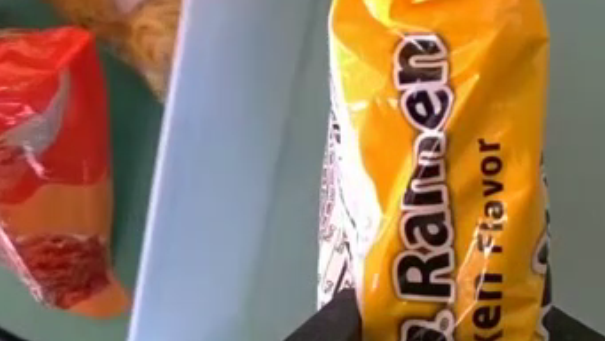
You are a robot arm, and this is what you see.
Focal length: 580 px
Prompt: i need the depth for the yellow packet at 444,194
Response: 77 millimeters from the camera.

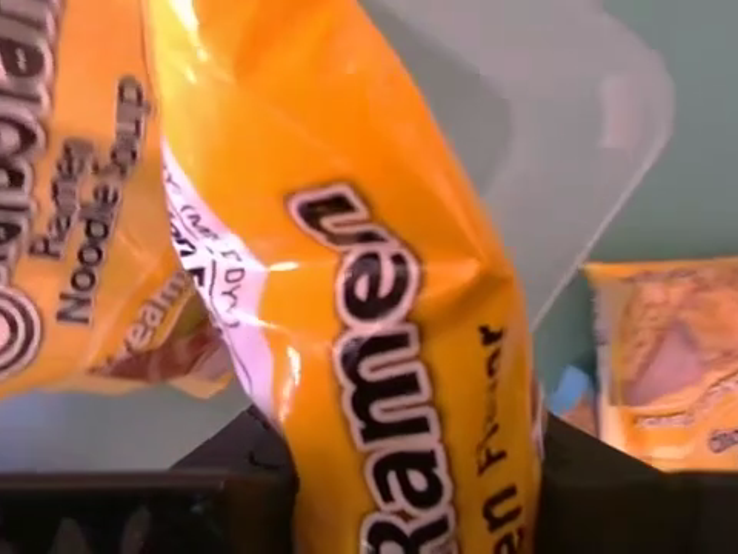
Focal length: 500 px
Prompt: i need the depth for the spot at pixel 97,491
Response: 34 millimeters from the camera.

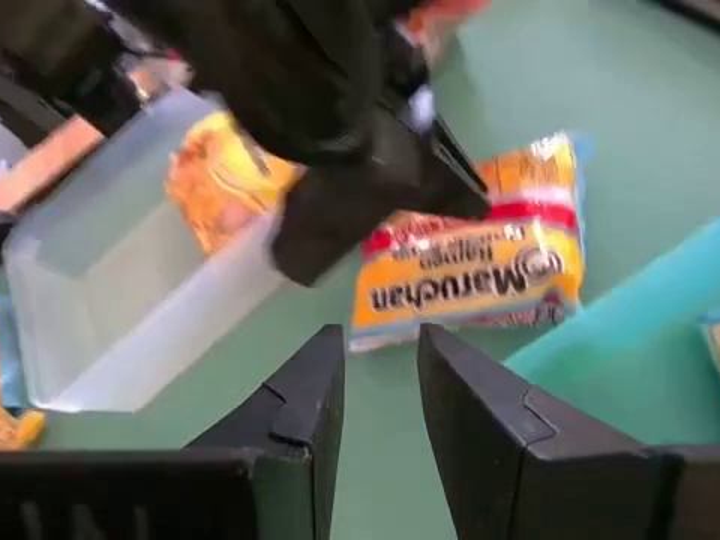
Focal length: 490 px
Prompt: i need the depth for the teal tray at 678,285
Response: 214 millimeters from the camera.

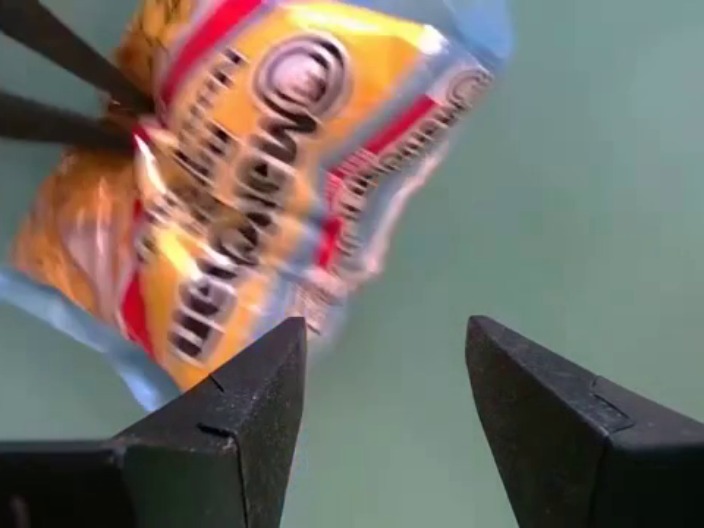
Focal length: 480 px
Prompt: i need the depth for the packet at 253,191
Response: 140 millimeters from the camera.

